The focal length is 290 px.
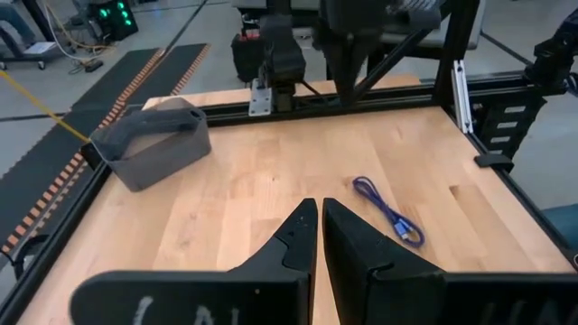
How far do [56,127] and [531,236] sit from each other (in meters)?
3.09

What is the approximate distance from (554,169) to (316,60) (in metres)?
2.04

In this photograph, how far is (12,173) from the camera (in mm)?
1998

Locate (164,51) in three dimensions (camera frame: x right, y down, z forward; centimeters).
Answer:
(-154.9, -140.5, 356.2)

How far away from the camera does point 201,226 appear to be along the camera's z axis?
0.47 m

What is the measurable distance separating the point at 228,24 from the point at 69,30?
6.824 ft

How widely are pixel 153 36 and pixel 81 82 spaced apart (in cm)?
137.0

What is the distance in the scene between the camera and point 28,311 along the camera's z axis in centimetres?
38.8

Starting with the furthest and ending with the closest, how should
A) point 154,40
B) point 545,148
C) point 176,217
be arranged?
point 154,40
point 545,148
point 176,217

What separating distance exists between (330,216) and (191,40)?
13.980ft

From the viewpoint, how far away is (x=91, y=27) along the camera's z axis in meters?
3.79

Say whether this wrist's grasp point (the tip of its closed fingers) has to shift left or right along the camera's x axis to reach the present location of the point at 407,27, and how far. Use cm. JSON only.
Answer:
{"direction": "right", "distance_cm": 10.6}

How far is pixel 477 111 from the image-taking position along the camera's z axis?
0.70 meters

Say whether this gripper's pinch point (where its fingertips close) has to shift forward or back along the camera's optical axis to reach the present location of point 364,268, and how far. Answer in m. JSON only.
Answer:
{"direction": "back", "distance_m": 0.047}

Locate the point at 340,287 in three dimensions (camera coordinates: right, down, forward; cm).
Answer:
(1.4, 3.5, 8.3)

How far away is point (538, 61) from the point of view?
651mm

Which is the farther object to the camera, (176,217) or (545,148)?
(545,148)

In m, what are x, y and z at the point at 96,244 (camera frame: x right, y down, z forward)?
(-0.311, 0.126, 0.463)

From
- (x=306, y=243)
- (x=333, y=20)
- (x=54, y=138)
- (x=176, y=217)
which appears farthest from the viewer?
(x=54, y=138)

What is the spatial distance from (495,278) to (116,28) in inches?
198.23

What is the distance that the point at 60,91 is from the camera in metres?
2.96

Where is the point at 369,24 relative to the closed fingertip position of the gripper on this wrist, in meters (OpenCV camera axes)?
(0.059, -0.143, 0.146)

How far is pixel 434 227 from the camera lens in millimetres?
431

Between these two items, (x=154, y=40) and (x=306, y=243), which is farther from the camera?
(x=154, y=40)

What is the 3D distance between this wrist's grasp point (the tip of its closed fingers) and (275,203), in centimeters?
38.9

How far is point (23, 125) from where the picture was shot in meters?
2.51

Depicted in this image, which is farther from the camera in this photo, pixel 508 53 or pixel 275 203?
pixel 508 53
